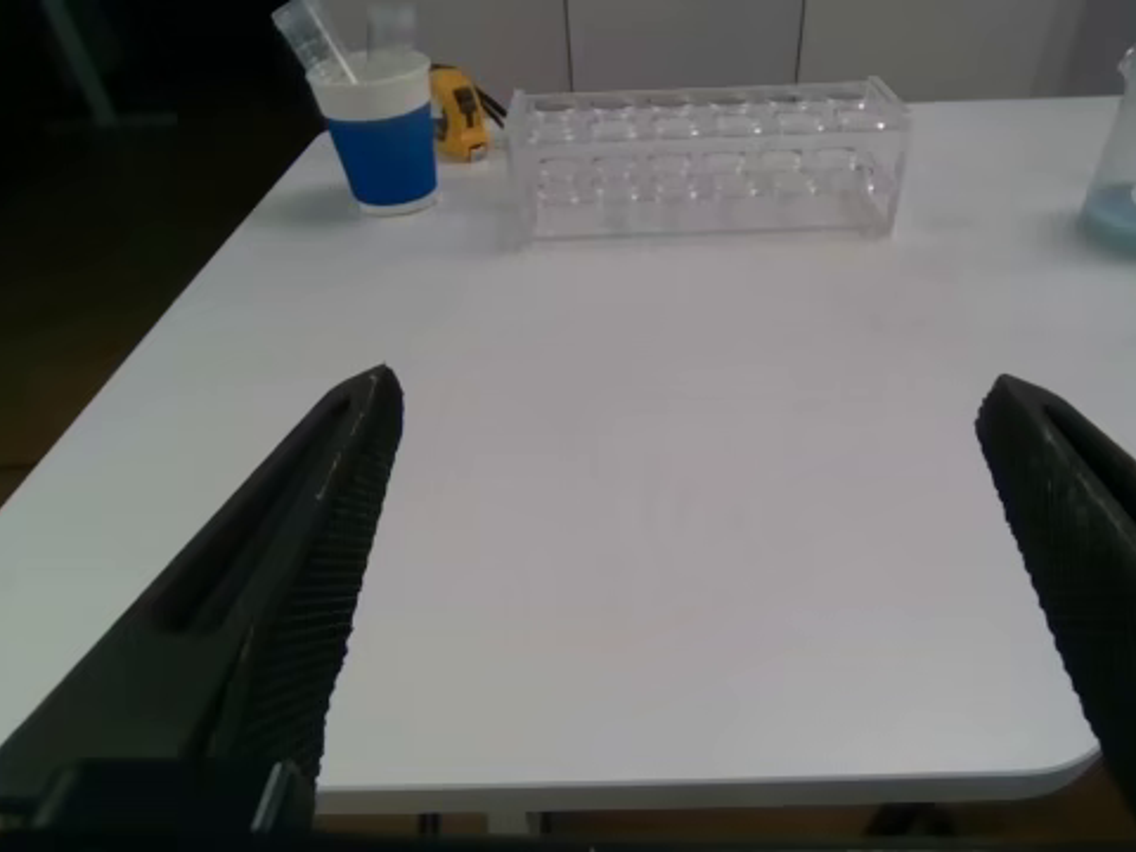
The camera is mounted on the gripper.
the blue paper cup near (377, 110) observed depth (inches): 18.8
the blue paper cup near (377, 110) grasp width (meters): 0.063
